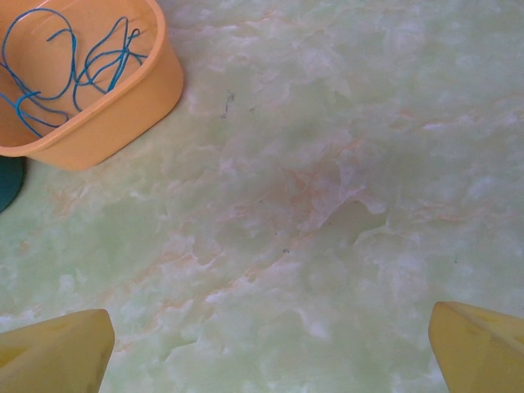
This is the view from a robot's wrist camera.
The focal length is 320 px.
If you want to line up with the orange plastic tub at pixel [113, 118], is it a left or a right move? left
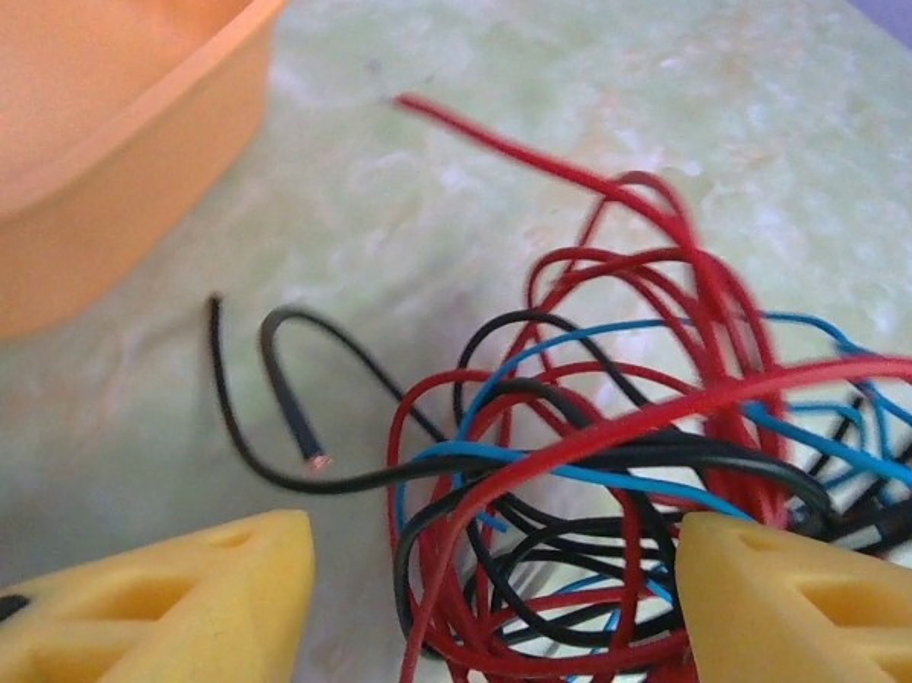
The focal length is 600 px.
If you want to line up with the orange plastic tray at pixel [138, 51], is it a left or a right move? left
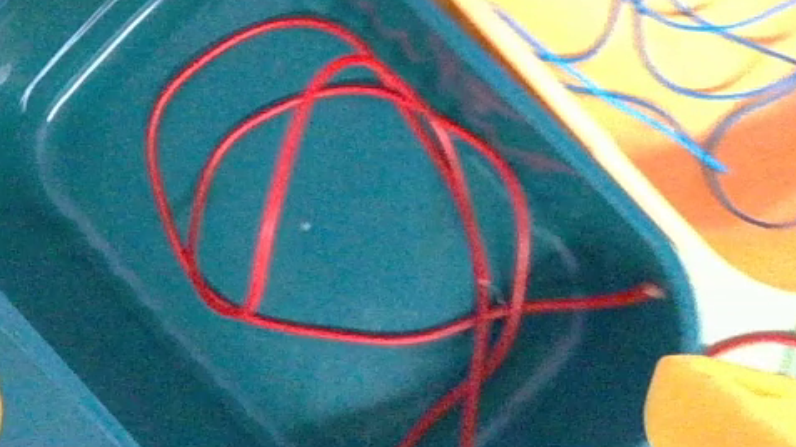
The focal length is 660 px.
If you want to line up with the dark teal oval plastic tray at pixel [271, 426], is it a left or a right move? left
